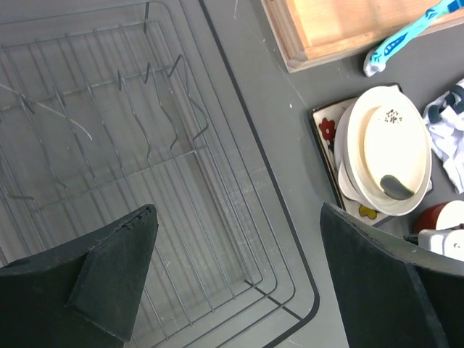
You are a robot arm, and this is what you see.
In order to align with the square flowered plate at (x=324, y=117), should the arm translate left or right?
=> Right.
What's the camera depth reading for the square flowered plate? Use millimeters.
=> 439 mm.
